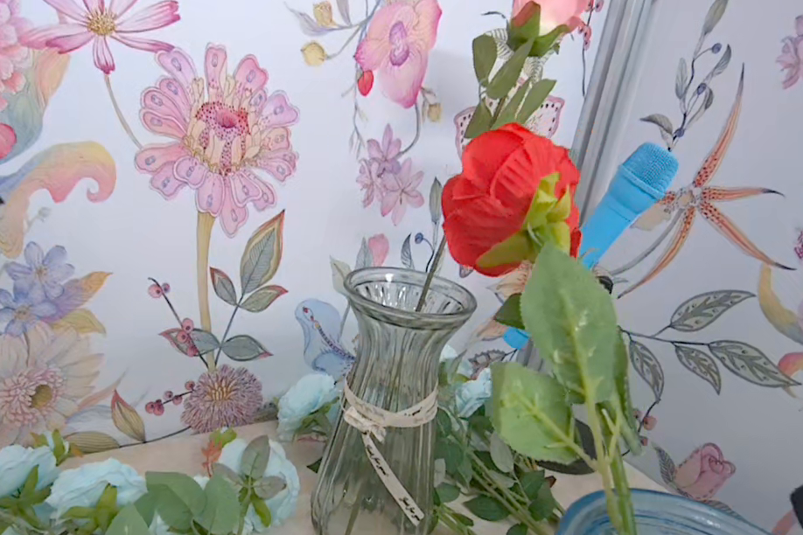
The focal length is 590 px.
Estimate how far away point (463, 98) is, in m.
0.64
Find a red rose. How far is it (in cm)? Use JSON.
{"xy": [506, 203], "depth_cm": 28.3}
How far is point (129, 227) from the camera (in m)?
0.51
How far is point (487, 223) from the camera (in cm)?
29.4
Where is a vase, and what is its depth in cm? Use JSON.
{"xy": [372, 497], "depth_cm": 44.9}
